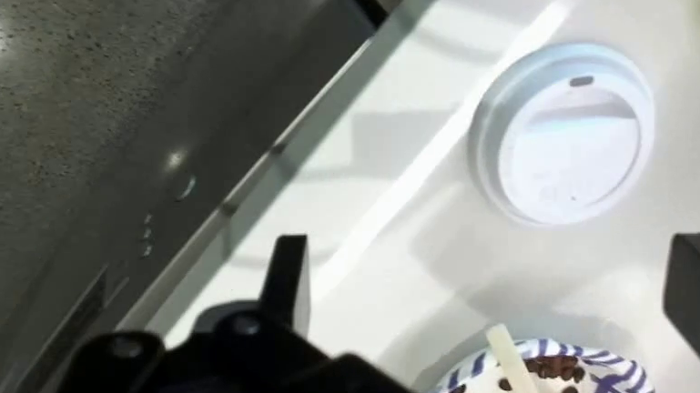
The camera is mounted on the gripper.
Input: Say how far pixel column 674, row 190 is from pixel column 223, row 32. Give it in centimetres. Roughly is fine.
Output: Around 92 cm, point to point.
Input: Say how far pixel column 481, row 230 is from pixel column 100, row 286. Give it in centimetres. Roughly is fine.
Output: Around 27 cm, point to point.
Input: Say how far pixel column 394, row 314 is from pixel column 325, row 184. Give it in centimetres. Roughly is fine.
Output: Around 9 cm, point to point.
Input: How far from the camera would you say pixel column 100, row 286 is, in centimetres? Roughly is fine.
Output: Close to 46 cm.
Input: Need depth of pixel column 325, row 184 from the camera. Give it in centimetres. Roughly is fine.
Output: 31 cm or so.
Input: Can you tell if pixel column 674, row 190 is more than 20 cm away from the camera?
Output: Yes.
